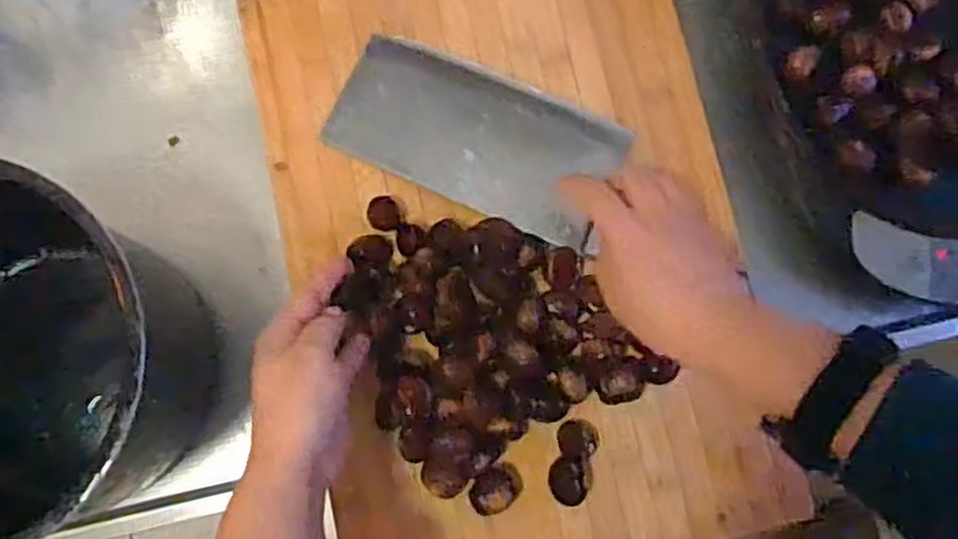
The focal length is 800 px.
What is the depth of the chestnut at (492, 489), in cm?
53.0
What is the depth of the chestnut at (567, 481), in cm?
53.2
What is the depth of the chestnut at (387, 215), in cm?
55.9
